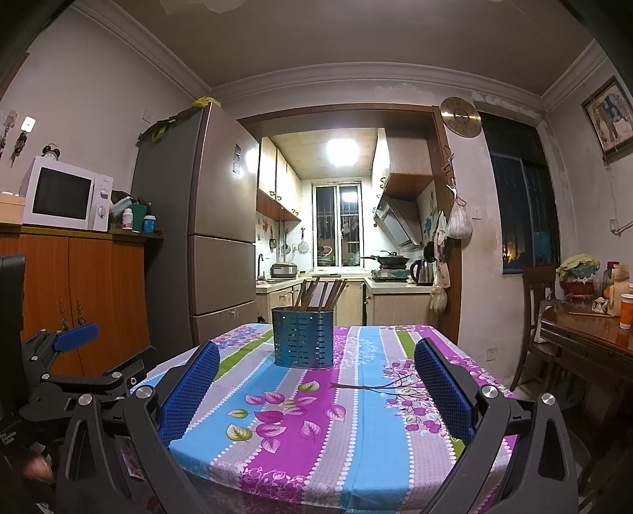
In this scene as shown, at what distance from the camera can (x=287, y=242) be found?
12.431 feet

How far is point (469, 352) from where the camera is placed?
1.365 meters

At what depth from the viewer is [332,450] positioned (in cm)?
25.5

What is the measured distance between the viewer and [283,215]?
10.752 ft

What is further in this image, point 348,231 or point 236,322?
point 348,231

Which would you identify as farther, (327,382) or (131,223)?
(131,223)

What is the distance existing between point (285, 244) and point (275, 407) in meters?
3.506

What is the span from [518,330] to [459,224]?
950mm

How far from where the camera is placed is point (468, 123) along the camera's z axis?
131.8 cm

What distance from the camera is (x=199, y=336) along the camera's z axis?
3.147 ft

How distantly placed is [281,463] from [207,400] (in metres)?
0.209

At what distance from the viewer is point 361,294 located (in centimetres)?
315.4

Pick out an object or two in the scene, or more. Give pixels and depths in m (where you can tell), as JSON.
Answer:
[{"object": "blue perforated utensil holder", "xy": [304, 338], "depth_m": 0.547}, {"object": "chair", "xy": [534, 289]}, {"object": "wooden side table", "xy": [586, 340]}]

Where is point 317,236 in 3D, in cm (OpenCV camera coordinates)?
(3.3, -52.1, 386.9)

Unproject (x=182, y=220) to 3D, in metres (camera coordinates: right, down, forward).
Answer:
(-0.597, -0.221, 0.971)

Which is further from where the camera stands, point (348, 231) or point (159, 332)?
point (348, 231)

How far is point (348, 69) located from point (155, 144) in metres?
1.513

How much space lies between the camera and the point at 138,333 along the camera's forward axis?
0.855 meters
